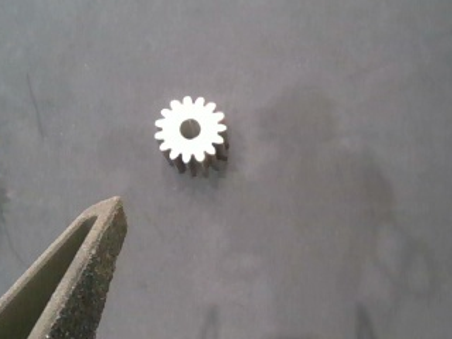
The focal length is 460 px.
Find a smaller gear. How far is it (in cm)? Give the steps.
Position in the image: (189, 134)
Opposite edges: (187, 96), (194, 174)
Span in the image = √((194 − 187)² + (174 − 96)²) = 78 px
True span ≈ 5.6 cm
Distance = focal length × true span / span in the image = 460 × 5.6 / 78 = 33.0 cm
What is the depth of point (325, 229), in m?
0.343
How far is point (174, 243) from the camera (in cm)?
34.2
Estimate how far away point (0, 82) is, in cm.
37.0
